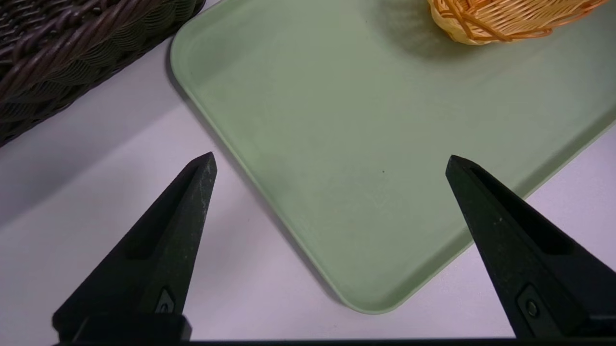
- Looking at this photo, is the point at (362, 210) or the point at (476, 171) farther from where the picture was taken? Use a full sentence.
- Comparing the point at (362, 210) with the point at (476, 171), the object at greater depth is the point at (362, 210).
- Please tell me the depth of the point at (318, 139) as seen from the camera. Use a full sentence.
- In this image, the depth of the point at (318, 139) is roughly 0.247m.
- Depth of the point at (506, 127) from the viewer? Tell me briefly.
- The camera depth at the point at (506, 127) is 0.262m.
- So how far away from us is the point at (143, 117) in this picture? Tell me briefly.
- The point at (143, 117) sits 0.238m from the camera.
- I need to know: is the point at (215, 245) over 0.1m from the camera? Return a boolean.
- true
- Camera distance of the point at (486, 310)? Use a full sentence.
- Along the camera's viewing axis, the point at (486, 310) is 0.251m out.
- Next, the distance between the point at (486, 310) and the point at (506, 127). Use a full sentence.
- Taking depth into account, the point at (486, 310) and the point at (506, 127) are 0.154m apart.
